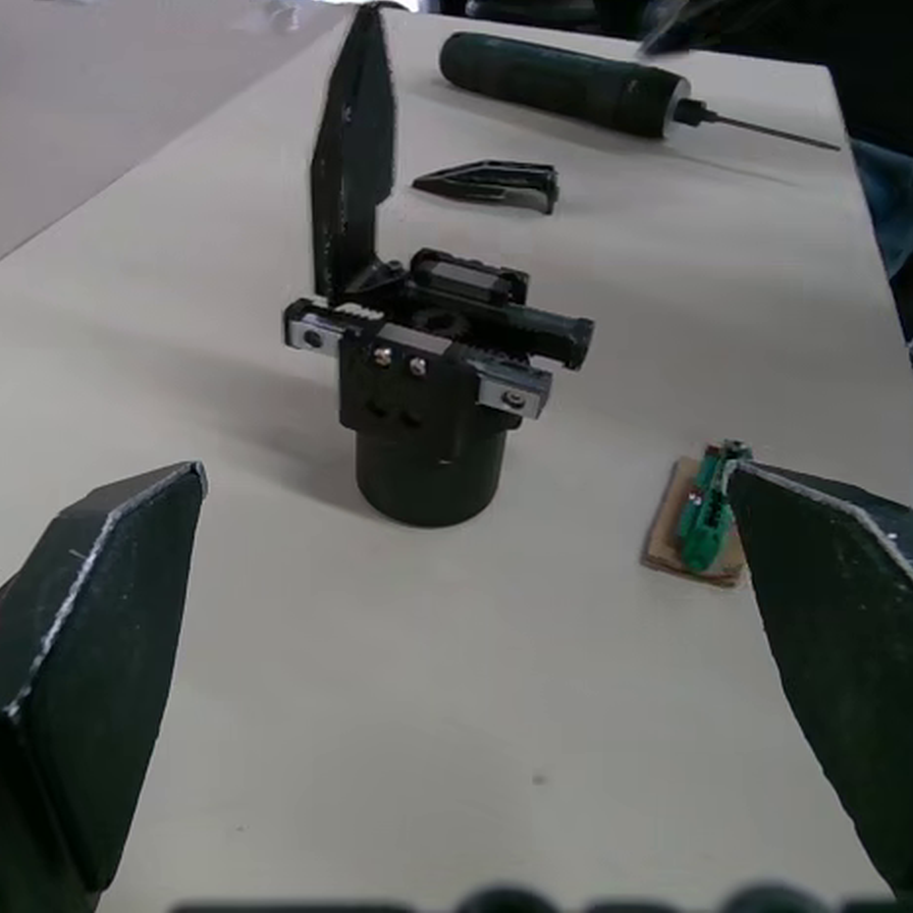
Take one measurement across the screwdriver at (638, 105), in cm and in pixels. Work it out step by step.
Physical size ≈ 4.1 cm
Edges: (633, 134), (647, 65)
Size in the image = √((647 − 633)² + (134 − 65)²) = 70 px
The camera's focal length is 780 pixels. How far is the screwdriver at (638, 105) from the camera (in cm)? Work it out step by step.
Distance from the camera = focal length × physical size ÷ size in the image = 780 × 4.1 ÷ 70 = 45.7 cm
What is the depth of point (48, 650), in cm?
6.2
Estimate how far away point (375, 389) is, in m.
0.202
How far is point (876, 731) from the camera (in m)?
0.071
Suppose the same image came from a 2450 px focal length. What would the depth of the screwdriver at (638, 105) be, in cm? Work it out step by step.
Distance from the camera = focal length × physical size ÷ size in the image = 2450 × 4.1 ÷ 70 = 143.5 cm
